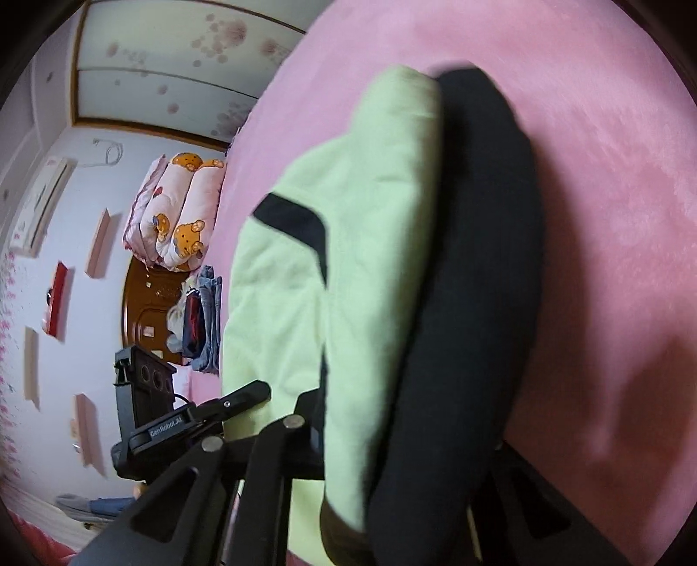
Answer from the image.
Q1. For this image, determine the depth of the surface at (235, 96). I need it in m.
A1. 1.594

Q2. Can you tell if the surface at (171, 172) is closer to the camera than the surface at (202, 315)?
A2. no

Q3. In this image, which is closer: the surface at (235, 221) or the surface at (330, 83)?
A3. surface at (330, 83)

Q4. From this vantage point, how far off is the surface at (275, 100), in m?
A4. 0.694

Q5. Quick one: depth of the surface at (194, 170), in m?
A5. 1.307

Q6. If you measured straight from the surface at (235, 221) to the surface at (275, 100) with a ruler, what would you get, in m?
A6. 0.452

